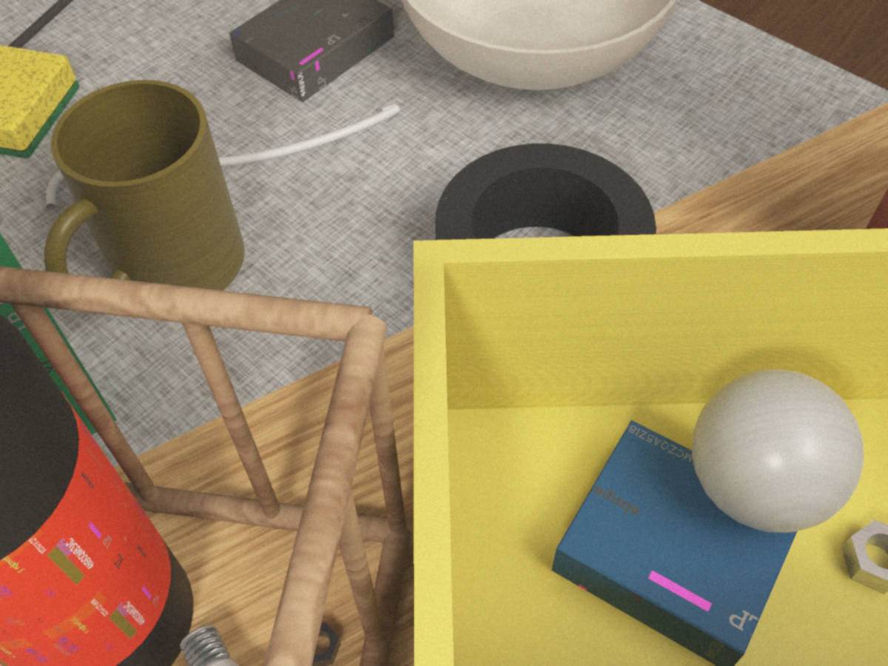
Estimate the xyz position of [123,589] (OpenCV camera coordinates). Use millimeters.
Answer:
(-116, 93, 333)

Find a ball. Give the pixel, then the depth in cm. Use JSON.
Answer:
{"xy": [778, 451], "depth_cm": 34.8}

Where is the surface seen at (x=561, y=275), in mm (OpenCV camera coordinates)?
(48, -23, 376)

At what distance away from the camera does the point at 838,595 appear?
15.99 inches

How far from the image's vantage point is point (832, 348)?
16.71 inches

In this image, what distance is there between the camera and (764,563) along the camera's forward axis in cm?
38.6

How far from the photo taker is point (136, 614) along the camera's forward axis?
1.144 feet

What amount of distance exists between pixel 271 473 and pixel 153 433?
0.218 feet

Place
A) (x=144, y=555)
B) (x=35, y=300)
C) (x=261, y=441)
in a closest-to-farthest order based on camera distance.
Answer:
(x=35, y=300) < (x=144, y=555) < (x=261, y=441)

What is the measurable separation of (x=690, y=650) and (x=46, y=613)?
257 mm

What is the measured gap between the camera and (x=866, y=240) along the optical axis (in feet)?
1.216

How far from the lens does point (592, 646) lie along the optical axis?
39.5 centimetres

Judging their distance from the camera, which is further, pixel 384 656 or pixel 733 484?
pixel 384 656

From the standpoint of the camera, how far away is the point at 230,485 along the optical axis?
44.5cm

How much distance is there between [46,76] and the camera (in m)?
0.580

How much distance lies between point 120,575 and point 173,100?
0.253 m

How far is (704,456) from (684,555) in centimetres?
4.8

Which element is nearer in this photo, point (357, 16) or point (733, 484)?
point (733, 484)
